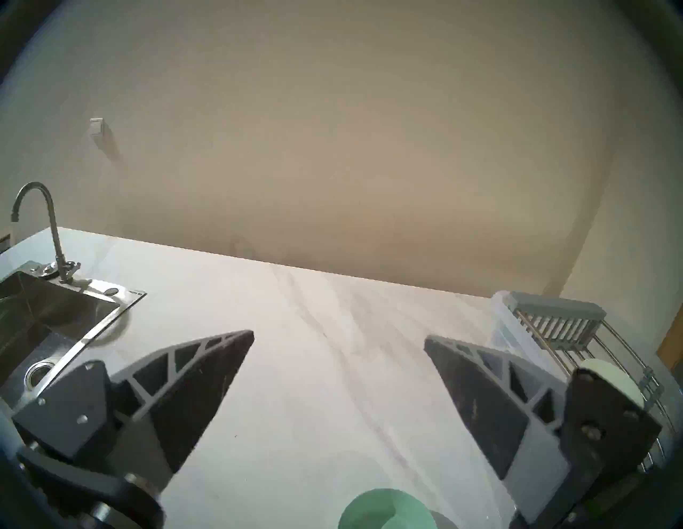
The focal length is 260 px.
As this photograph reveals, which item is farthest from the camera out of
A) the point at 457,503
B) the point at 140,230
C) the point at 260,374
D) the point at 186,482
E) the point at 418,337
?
the point at 140,230

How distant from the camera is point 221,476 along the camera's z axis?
29.5cm

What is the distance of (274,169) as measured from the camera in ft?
3.200

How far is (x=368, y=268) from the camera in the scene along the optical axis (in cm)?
114.4

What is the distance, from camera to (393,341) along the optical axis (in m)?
0.603

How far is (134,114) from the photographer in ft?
2.868

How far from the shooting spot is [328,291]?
0.756 meters

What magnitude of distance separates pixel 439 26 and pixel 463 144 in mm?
421

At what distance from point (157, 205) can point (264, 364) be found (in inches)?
37.72

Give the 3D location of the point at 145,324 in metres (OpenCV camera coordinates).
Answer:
(-0.422, 0.133, 0.516)

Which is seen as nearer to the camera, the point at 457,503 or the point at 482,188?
the point at 457,503

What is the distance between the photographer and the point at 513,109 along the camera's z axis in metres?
0.845

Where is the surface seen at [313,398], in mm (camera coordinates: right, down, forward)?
(-44, 234, 437)

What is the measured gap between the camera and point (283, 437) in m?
0.366

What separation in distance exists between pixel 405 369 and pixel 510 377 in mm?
499

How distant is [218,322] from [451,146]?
0.962 meters

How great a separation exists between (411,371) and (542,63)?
3.838ft

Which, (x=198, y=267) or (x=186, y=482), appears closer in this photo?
(x=186, y=482)

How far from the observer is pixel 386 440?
384 mm

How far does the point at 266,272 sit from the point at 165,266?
0.303 metres

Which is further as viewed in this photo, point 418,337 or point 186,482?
point 418,337

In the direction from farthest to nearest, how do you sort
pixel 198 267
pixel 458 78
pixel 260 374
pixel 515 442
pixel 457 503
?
pixel 458 78 → pixel 198 267 → pixel 260 374 → pixel 457 503 → pixel 515 442

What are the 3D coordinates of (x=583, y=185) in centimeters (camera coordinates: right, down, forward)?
(106.2, -33.7, 94.5)
